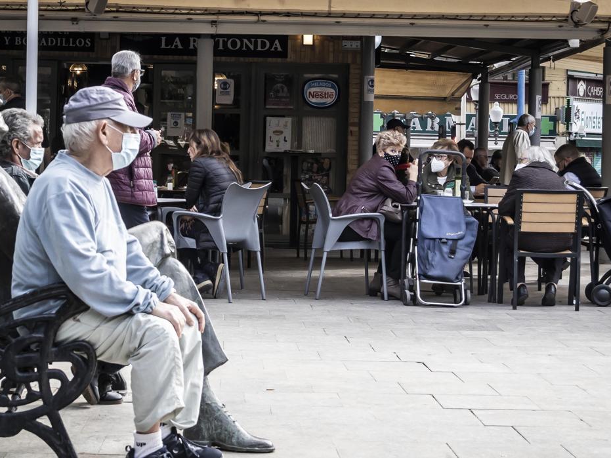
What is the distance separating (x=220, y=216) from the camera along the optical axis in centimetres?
861

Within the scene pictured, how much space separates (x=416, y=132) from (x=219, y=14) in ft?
86.2

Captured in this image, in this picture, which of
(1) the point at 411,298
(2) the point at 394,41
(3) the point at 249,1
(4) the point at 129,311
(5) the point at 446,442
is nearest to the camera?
(4) the point at 129,311

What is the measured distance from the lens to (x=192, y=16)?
1138 centimetres

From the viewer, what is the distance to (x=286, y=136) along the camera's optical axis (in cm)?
1461

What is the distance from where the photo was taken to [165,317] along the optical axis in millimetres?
3378

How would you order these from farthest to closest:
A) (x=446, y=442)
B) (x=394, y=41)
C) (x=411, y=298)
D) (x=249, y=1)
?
(x=394, y=41)
(x=249, y=1)
(x=411, y=298)
(x=446, y=442)

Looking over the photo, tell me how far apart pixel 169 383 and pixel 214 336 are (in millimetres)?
746

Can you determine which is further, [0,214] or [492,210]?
[492,210]

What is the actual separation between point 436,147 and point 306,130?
4.79 m

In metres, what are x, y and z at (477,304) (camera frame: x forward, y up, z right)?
(8.85, -0.64, 1.46)

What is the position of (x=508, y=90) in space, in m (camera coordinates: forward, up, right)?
(40.56, 5.37, 7.90)

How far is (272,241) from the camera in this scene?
14.5 metres

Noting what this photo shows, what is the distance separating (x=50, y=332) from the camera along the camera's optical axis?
326 cm

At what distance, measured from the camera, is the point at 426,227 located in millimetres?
8518

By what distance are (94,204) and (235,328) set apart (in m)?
3.76

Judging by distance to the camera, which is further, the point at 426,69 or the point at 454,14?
the point at 426,69

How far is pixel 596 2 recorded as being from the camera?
38.4 feet

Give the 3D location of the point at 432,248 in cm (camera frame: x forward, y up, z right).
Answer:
(855, -16, 105)

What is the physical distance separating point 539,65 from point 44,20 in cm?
774

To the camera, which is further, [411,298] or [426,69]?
[426,69]

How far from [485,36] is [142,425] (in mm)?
9359

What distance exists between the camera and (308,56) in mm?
14651
